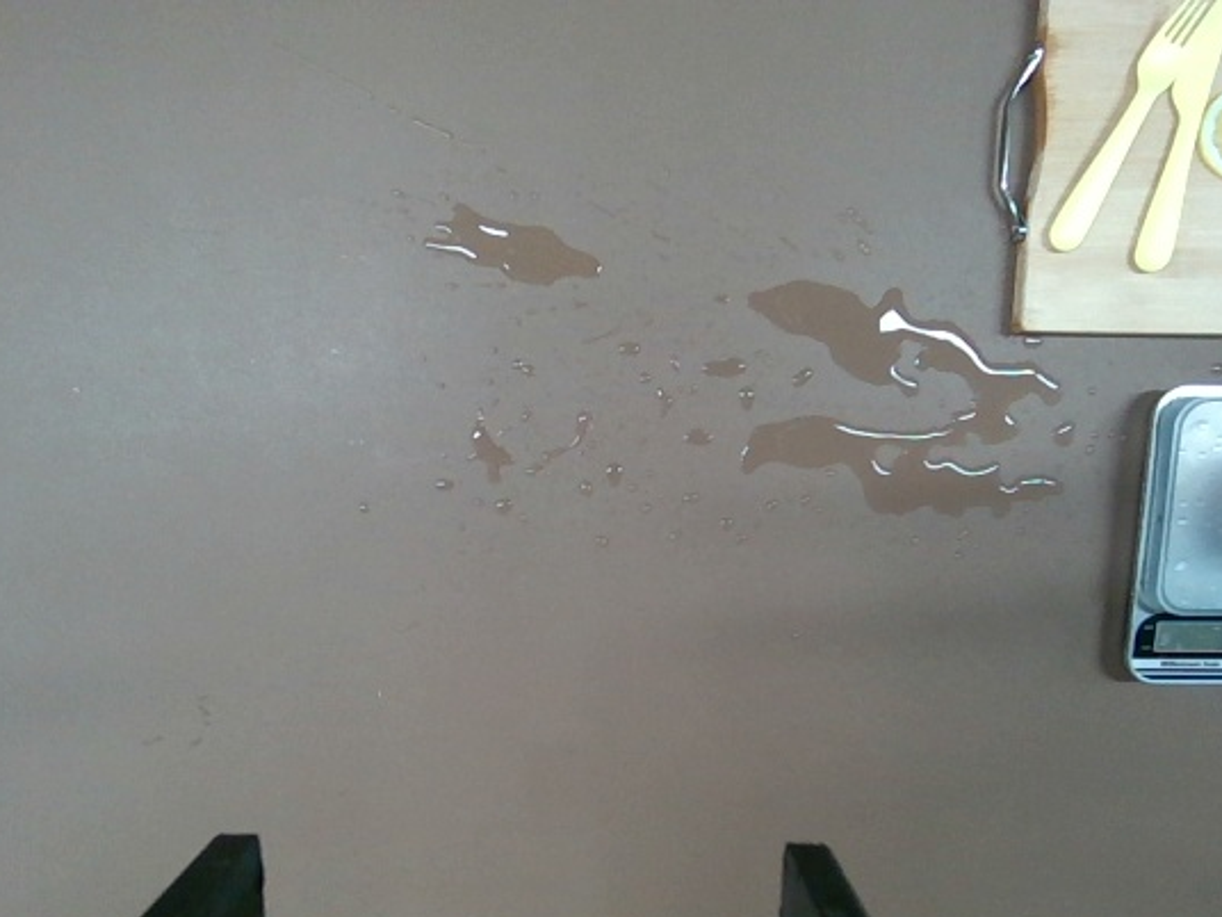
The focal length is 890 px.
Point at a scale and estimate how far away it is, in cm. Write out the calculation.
Position in the image: (1218, 553)
Edge pixels: (1214, 386), (1214, 683)
Span in the image = 683 - 386 = 297 px
Physical span: about 20.6 cm
Depth = focal length * physical span / span in the image = 890 * 20.6 / 297 = 61.7 cm
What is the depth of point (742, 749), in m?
0.641
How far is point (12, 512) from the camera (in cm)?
60.8
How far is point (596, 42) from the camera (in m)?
0.560
